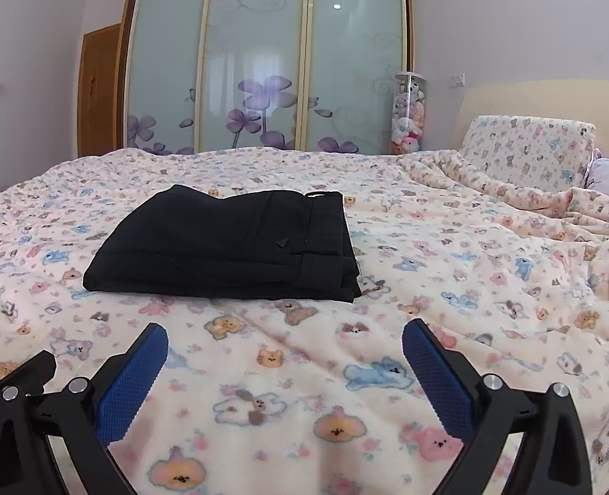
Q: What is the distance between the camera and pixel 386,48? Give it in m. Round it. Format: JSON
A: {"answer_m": 1.87}
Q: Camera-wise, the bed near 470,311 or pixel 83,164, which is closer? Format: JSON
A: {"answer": "bed near 470,311"}
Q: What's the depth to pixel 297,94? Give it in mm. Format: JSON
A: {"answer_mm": 2005}
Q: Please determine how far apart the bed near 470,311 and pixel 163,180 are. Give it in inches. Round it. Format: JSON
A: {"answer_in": 31}
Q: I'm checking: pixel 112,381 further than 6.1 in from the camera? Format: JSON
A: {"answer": false}
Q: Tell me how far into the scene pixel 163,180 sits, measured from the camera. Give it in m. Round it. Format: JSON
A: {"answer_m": 0.73}
